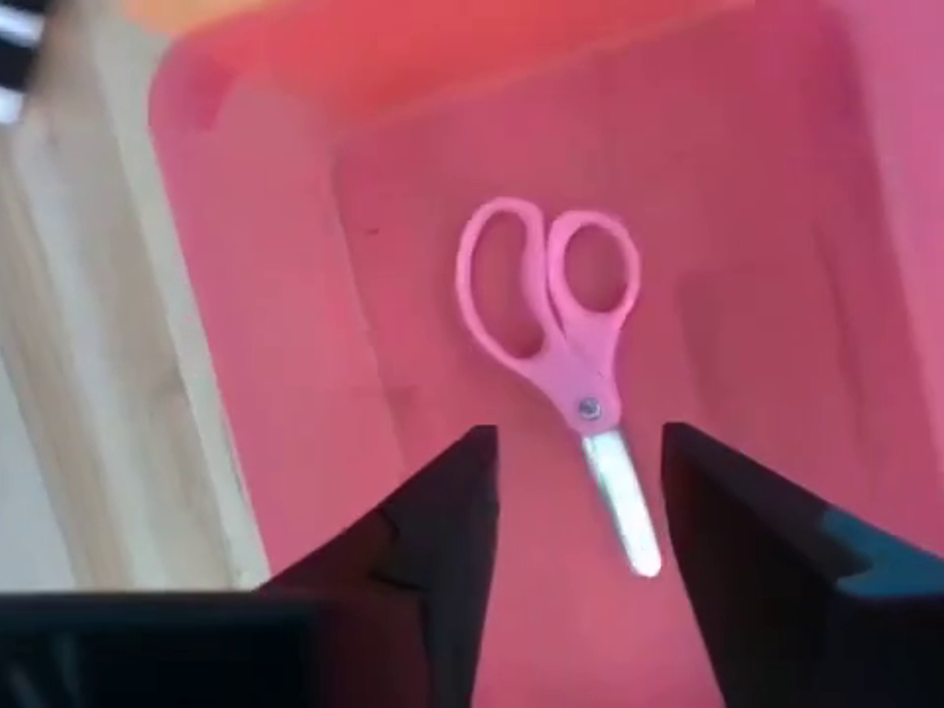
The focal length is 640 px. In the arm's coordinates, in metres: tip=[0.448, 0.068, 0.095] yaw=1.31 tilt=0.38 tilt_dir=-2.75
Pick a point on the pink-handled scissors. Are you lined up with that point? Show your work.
Pink-handled scissors: pixel (567, 370)
Where the gripper would land: (637, 392)
Gap right in the picture ≈ -0.020 m
Gap up in the picture ≈ 0.007 m
Picture right, in the arm's axes = (cos(yaw), sin(yaw)) = (cos(1.31), sin(1.31)) = (0.258, 0.966)
Picture up, in the arm's axes = (-sin(yaw), cos(yaw)) = (-0.966, 0.258)
Move = gap right × picture right + gap up × picture up = -0.020 × (0.258, 0.966) + 0.007 × (-0.966, 0.258) = (-0.012, -0.018) m
Target = tip + move = (0.448, 0.068) + (-0.012, -0.018) = (0.436, 0.050) m
Distance to move = √((-0.012)² + (-0.018)²) = 0.022 m
Lined up (within 0.02 m)? 0.022 ≥ 0.02, so no
